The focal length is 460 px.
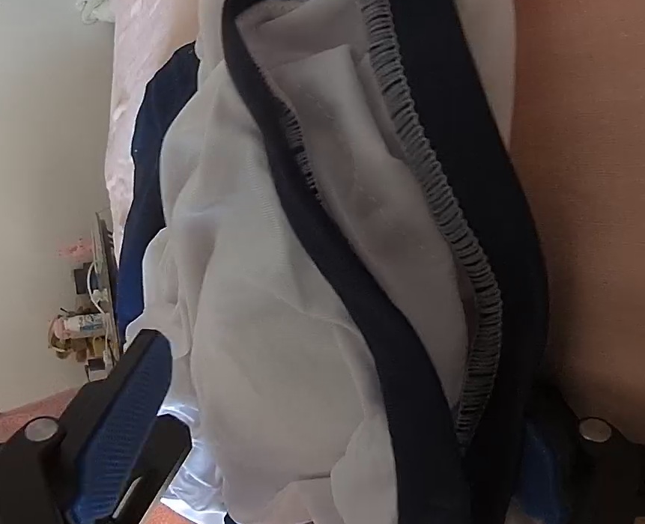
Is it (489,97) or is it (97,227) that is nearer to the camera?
(489,97)

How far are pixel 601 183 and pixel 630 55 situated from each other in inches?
1.00

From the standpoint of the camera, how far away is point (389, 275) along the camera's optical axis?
0.272ft

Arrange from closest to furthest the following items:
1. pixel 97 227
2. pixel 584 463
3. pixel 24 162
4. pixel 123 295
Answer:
1. pixel 584 463
2. pixel 123 295
3. pixel 97 227
4. pixel 24 162

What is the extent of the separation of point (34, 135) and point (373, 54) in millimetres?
1865

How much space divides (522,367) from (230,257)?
0.241 ft

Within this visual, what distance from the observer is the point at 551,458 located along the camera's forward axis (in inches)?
2.78

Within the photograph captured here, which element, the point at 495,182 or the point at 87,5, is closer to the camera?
the point at 495,182

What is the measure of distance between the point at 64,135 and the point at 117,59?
3.875 feet

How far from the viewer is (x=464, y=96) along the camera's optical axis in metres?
0.074

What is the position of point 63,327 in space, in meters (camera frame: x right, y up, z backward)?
(-0.838, -0.233, -1.331)

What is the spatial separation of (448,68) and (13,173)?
1860mm

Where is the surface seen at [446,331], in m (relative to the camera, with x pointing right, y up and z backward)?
(0.023, -0.013, -0.083)

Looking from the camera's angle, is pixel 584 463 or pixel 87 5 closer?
pixel 584 463

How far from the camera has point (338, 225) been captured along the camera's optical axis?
84 mm

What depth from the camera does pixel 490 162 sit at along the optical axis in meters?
0.076

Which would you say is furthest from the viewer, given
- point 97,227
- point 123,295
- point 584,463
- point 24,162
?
point 24,162

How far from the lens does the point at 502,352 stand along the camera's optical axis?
8.2cm

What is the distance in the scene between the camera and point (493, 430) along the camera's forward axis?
82mm

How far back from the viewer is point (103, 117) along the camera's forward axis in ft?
5.428

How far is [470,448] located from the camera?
84 millimetres

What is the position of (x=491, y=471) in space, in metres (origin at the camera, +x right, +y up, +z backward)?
(0.033, -0.042, -0.081)

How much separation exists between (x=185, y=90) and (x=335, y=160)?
19.9 centimetres
